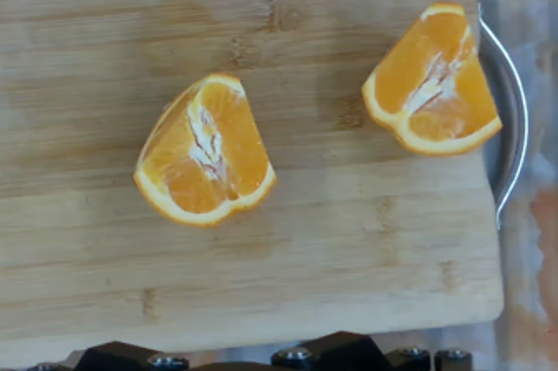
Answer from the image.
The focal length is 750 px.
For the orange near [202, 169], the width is 69 mm.
